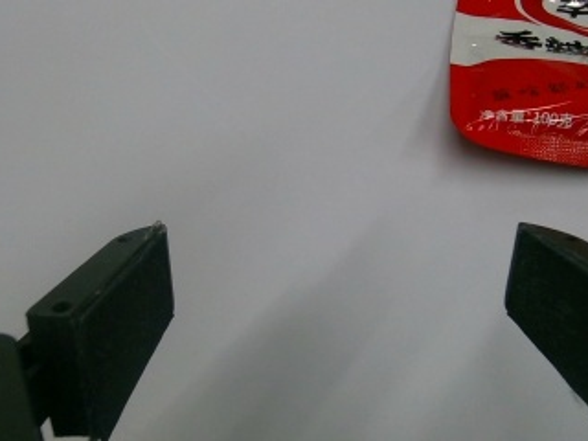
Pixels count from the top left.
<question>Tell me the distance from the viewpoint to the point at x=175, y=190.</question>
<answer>18.0cm.</answer>
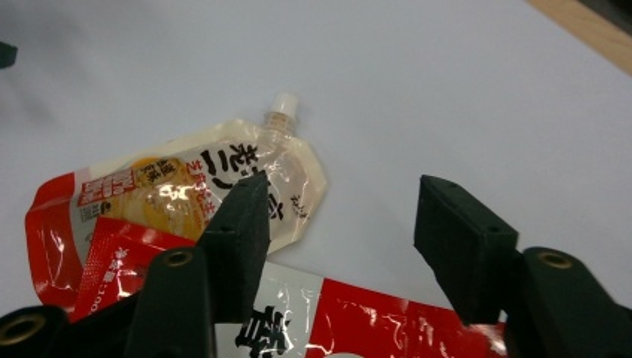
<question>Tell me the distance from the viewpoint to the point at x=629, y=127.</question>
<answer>25.3cm.</answer>
